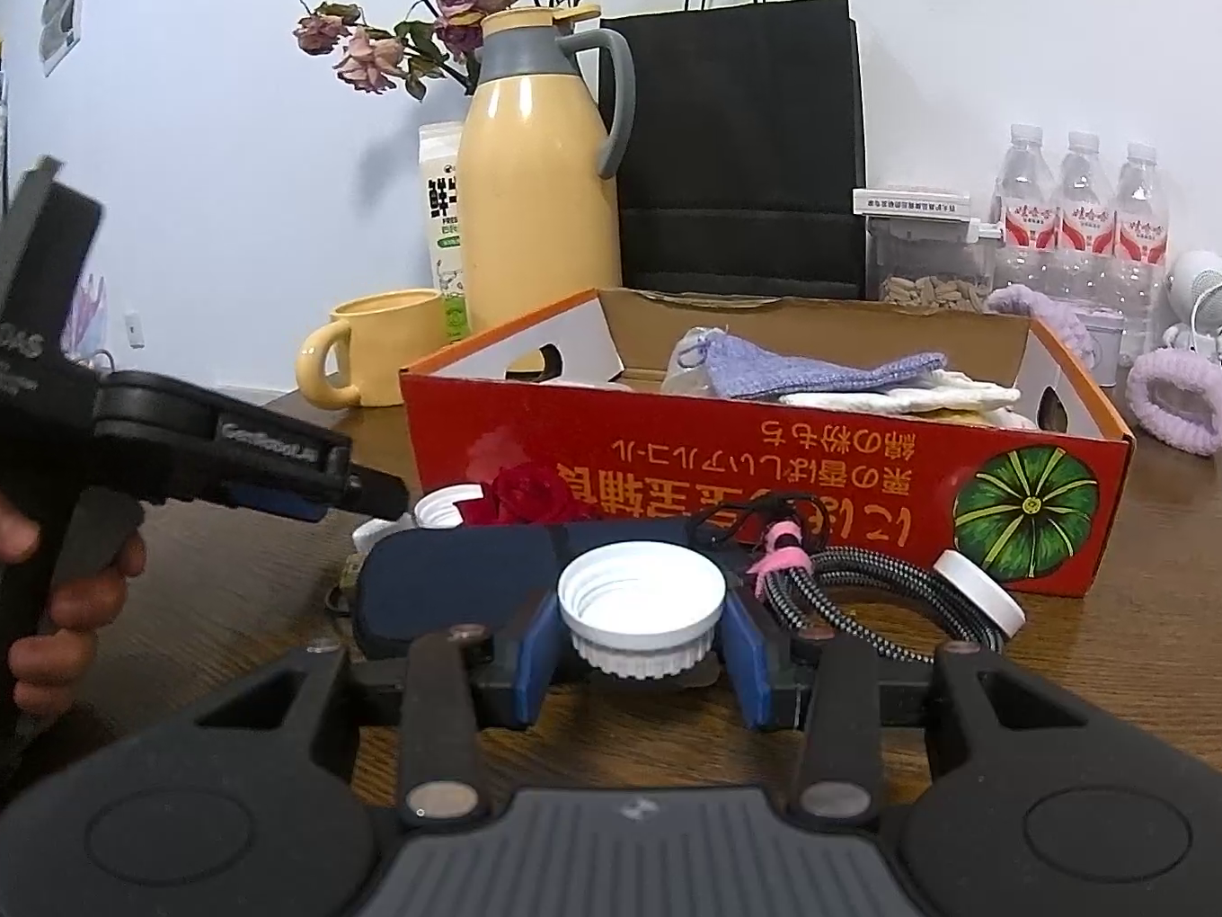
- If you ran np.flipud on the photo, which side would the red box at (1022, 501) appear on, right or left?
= right
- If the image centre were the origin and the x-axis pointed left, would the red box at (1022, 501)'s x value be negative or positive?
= negative
